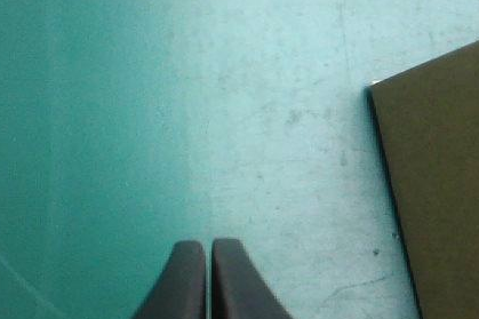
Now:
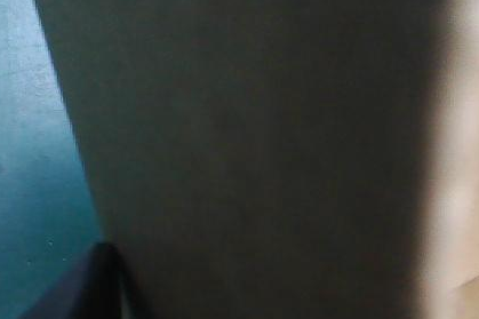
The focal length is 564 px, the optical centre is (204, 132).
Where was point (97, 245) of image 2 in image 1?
on the gripper
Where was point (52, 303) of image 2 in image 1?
on the gripper
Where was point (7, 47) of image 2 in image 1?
[350, 61]
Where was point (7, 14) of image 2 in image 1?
[349, 28]
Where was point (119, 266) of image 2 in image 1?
on the gripper
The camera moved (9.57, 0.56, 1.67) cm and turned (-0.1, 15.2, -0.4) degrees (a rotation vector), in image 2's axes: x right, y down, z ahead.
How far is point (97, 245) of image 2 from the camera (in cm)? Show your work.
In image 1: it moves with the camera, so can't triangulate
Estimated depth ~ 11.3 cm
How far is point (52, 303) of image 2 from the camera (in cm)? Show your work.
In image 1: it moves with the camera, so can't triangulate
Estimated depth ~ 9.0 cm
